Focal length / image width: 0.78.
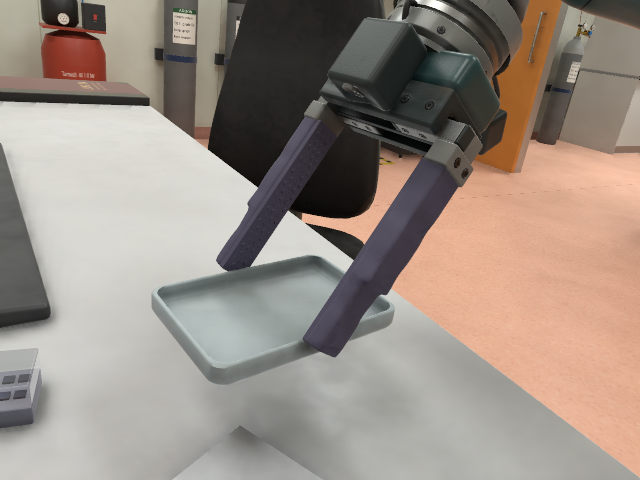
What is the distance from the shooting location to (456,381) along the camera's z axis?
327 millimetres

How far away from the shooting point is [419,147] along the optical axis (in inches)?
10.24

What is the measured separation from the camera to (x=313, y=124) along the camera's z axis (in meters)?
0.28

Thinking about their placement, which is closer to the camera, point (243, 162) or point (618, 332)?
point (243, 162)

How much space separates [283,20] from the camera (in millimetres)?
1038

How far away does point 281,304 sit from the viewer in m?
0.27

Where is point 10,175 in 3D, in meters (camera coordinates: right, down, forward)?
(-0.335, -0.070, 0.545)

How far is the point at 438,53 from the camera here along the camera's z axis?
235mm

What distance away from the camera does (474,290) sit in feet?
7.00

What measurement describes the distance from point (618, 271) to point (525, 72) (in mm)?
2126

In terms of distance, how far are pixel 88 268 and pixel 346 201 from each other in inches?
29.03

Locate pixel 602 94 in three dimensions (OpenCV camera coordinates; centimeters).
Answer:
(331.0, -170.5, 589.5)

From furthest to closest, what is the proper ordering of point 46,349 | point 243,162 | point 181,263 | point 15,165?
point 243,162
point 15,165
point 181,263
point 46,349

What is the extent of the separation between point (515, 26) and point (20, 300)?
1.090ft

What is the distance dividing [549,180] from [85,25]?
11.908ft

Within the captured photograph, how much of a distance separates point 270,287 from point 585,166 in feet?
17.97

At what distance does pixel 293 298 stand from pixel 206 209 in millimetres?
304

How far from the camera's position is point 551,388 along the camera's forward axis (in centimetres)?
156.8

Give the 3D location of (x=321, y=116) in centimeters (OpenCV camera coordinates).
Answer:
(0.1, -7.0, 28.5)

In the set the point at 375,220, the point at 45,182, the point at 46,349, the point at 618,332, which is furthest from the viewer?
the point at 375,220

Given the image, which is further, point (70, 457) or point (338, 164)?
point (338, 164)

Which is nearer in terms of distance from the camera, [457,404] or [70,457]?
[70,457]

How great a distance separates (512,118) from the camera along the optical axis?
13.719 feet
